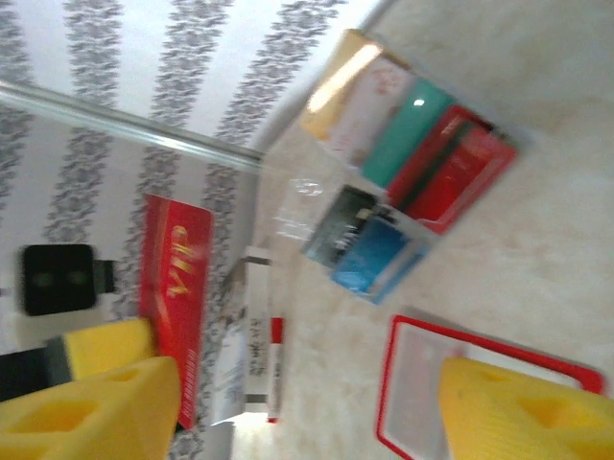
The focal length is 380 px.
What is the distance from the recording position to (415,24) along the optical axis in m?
0.41

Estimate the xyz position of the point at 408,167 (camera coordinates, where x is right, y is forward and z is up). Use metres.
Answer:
(0.078, 0.291, 0.052)

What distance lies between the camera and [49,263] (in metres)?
0.22

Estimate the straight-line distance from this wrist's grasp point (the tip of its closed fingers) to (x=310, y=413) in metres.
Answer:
0.40

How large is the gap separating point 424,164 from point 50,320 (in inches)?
10.44

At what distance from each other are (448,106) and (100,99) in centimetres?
69.8

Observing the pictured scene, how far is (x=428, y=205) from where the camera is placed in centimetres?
29.7

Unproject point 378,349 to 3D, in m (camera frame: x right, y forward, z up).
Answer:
(0.068, 0.359, -0.110)

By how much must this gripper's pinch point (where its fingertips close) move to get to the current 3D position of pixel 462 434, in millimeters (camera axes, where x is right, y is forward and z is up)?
(33, -12, -8)

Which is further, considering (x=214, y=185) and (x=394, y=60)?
(x=214, y=185)

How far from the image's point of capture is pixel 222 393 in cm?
63.9

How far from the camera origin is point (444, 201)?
291 mm

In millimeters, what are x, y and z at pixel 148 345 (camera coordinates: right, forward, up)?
(-68, 159, -47)

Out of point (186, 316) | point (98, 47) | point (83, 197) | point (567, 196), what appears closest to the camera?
point (186, 316)

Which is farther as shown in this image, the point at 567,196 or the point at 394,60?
the point at 394,60

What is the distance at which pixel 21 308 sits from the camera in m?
0.20

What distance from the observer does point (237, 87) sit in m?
0.67

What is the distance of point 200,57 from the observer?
60.7 centimetres

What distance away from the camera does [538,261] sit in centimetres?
23.6

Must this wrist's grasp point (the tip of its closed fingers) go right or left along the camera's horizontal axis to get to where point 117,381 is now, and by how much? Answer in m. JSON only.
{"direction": "left", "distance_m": 0.039}

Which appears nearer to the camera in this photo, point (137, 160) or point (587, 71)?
point (587, 71)

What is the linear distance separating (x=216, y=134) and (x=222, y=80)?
175 millimetres

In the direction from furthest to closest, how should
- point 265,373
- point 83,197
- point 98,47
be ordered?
point 83,197 > point 98,47 > point 265,373

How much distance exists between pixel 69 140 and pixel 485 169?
759mm

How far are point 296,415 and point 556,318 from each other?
0.35 m

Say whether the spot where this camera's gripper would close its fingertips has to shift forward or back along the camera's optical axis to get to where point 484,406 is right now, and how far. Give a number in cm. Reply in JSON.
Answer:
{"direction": "back", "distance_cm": 2.2}

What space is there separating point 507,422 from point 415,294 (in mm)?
272
